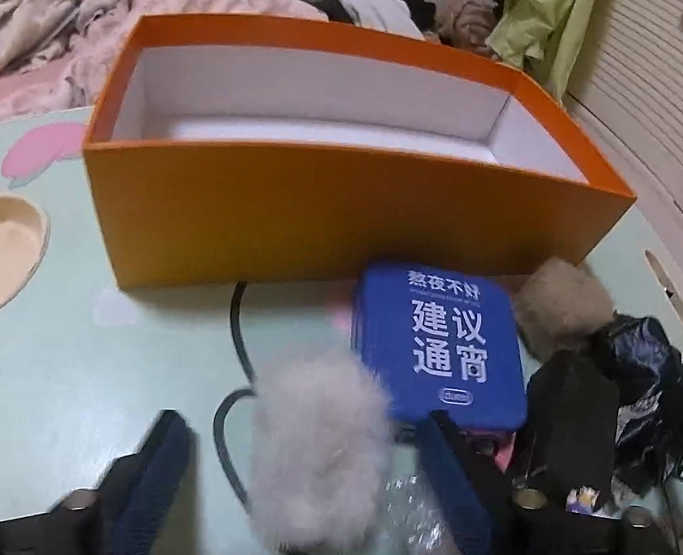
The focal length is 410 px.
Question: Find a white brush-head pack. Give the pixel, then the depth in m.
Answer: not visible

Question: How far is the grey fur pompom at (318, 450) from me, looking through this camera? Measure in m. Number only.
Answer: 0.091

Question: Point to a blue tin, then give the depth in m.
Answer: (440, 354), 0.136 m

